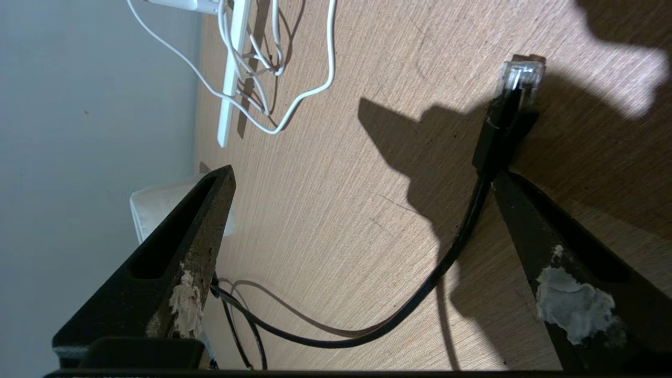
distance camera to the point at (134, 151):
47.6 centimeters
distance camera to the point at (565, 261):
8.0 centimeters
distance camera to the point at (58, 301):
61.0 centimeters
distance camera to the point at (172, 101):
45.2 centimeters
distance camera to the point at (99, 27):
34.6 centimeters
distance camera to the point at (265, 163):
32.5 centimeters
